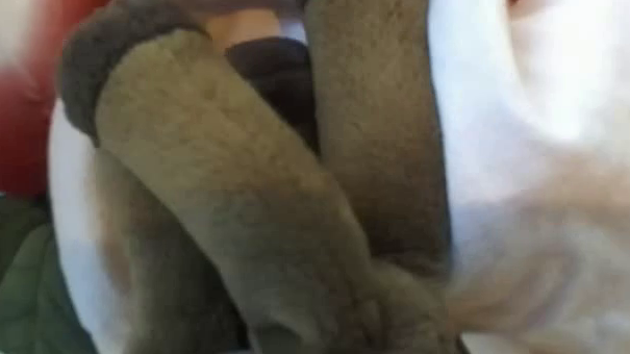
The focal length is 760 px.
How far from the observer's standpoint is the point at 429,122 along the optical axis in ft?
0.471

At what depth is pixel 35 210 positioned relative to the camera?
0.977 feet

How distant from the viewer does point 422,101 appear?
14.4 cm

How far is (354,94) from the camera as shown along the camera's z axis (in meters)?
0.144

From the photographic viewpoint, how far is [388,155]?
14.2 cm

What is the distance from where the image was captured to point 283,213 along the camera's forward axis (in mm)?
124

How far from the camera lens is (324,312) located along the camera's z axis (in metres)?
0.125

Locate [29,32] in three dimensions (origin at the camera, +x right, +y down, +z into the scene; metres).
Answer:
(-0.085, -0.044, 0.223)

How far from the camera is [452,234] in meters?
0.144

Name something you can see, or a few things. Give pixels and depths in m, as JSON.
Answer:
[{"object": "floppy brown plush toy", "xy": [306, 242], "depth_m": 0.124}]

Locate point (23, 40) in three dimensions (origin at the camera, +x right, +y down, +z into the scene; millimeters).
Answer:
(-87, -41, 222)
